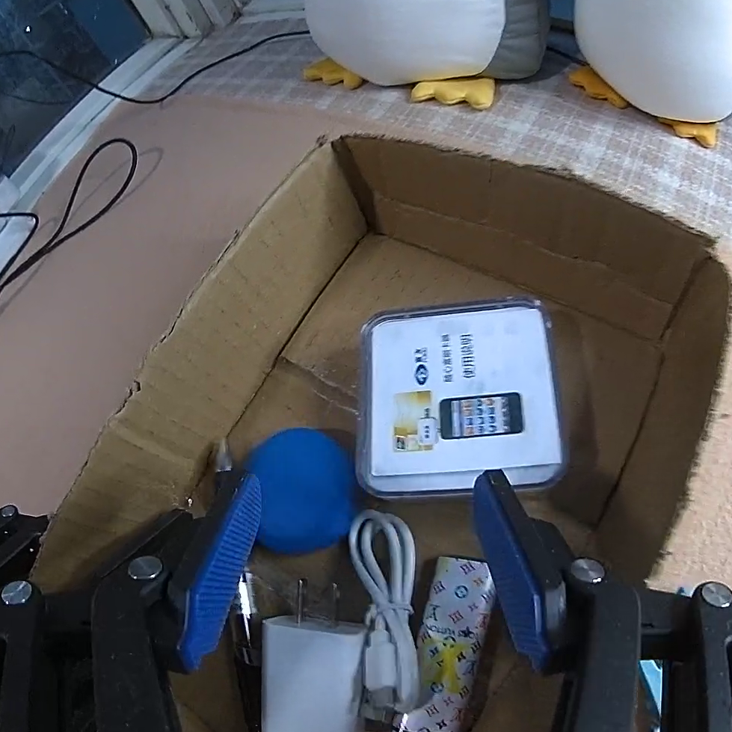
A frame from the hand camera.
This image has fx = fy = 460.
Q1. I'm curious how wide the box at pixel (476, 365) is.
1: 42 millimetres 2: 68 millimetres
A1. 2

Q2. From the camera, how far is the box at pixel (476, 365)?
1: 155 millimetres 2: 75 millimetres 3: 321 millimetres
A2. 1

